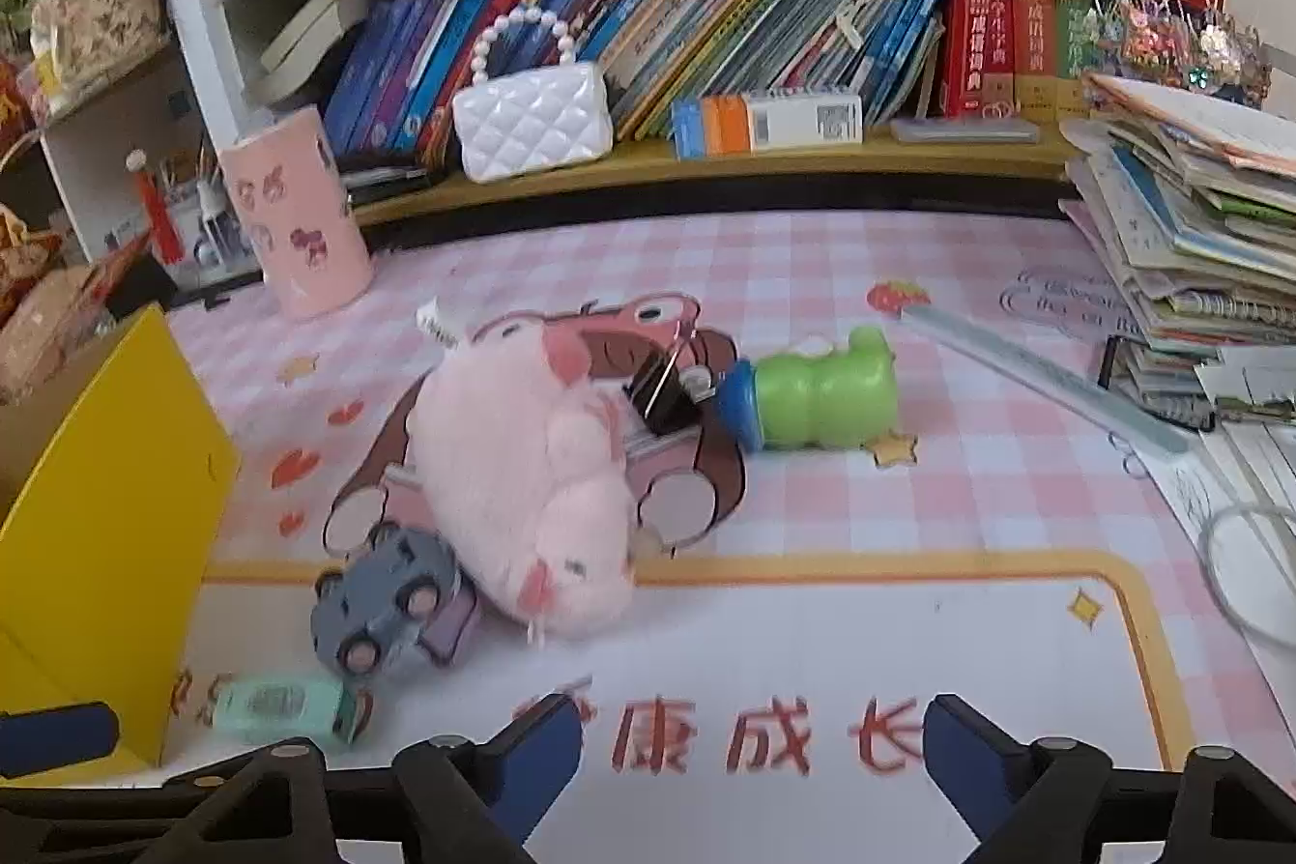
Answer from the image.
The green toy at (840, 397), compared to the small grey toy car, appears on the right side in the image.
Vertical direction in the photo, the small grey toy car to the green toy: up.
